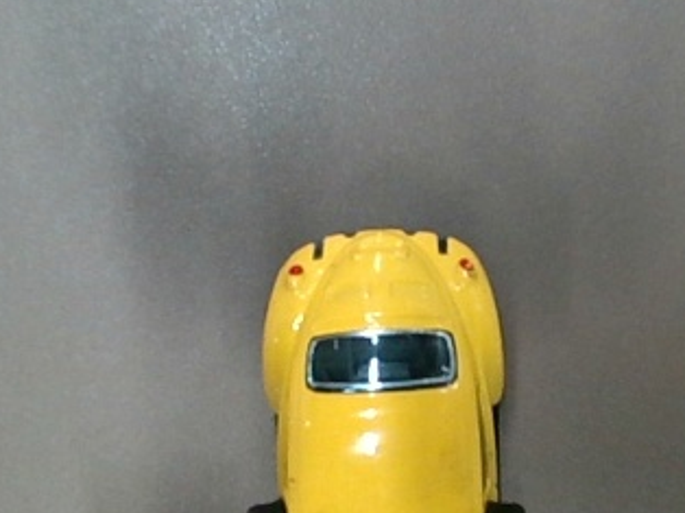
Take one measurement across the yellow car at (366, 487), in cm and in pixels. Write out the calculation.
True size ~ 3.9 cm
Edges: (280, 487), (496, 487)
Size in pixels = 496 - 280 = 216 px
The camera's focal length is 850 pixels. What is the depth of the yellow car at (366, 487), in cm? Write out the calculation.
Distance = focal length * true size / size in pixels = 850 * 3.9 / 216 = 15.3 cm
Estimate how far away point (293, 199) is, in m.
0.174
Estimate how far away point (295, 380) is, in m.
0.151
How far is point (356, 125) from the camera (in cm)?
17.4
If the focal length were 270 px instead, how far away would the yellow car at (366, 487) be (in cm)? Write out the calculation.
Distance = focal length * true size / size in pixels = 270 * 3.9 / 216 = 4.9 cm
